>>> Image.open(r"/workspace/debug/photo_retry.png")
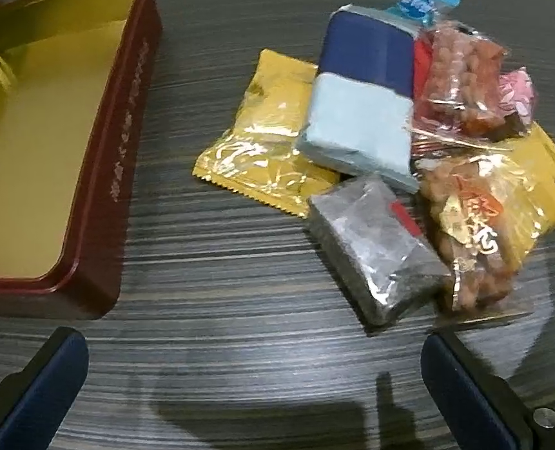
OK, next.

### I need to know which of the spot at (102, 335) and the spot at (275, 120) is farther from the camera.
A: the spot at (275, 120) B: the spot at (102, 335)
A

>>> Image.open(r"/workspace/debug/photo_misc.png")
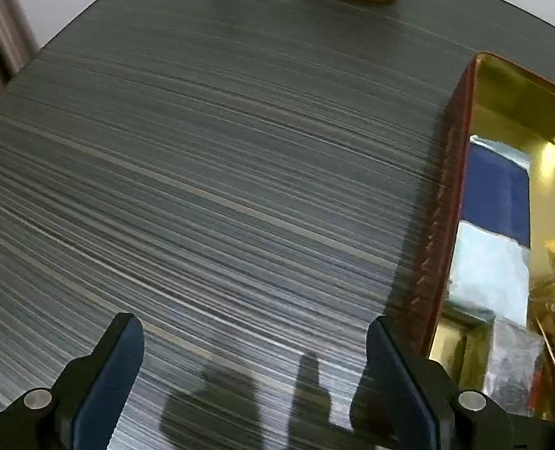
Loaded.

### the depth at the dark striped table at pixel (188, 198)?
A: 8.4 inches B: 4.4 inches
A

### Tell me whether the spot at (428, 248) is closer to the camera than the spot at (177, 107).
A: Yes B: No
A

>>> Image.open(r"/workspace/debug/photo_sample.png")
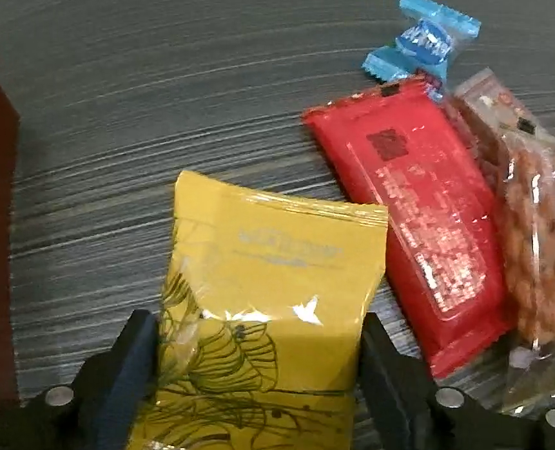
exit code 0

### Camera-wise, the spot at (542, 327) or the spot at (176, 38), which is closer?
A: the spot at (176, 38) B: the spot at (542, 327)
B

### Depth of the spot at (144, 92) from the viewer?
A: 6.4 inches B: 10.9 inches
A

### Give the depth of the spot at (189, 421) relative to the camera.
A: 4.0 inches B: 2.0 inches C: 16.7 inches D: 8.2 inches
A

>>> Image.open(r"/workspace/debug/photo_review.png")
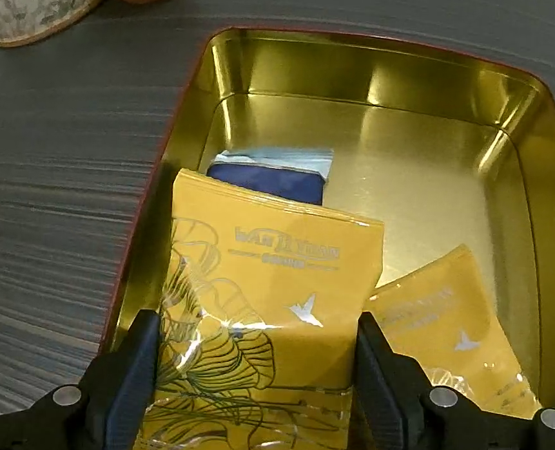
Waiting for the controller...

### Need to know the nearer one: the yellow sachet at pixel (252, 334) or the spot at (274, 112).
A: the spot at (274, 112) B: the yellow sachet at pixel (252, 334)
B

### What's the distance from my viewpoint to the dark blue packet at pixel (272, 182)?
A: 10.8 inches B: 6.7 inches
B

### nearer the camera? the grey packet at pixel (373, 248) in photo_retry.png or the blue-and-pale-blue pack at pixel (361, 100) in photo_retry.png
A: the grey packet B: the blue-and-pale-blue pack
A

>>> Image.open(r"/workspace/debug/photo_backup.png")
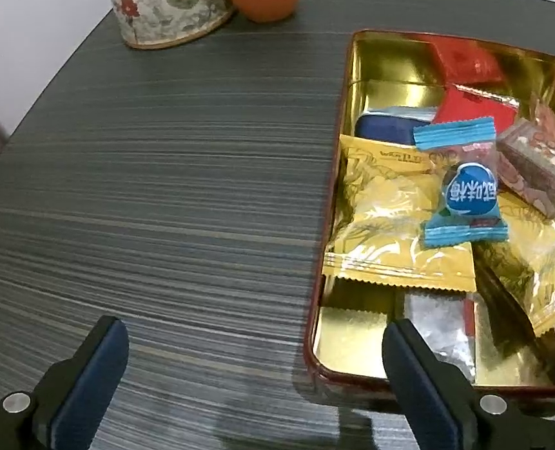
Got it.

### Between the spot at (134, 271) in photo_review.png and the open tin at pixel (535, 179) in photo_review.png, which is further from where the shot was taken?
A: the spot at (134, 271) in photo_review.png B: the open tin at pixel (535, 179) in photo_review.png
B

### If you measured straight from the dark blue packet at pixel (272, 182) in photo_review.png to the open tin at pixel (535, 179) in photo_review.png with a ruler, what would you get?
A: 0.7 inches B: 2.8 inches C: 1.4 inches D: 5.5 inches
D

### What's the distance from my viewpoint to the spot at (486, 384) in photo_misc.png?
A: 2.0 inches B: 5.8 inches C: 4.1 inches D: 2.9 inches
B

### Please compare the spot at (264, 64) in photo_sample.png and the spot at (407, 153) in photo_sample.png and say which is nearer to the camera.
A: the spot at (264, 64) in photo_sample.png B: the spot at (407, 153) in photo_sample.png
B

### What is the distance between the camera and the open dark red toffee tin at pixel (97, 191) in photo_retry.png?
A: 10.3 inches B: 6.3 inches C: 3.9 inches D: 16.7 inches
B

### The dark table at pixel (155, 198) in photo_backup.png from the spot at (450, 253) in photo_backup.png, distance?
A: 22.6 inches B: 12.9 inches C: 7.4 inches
C

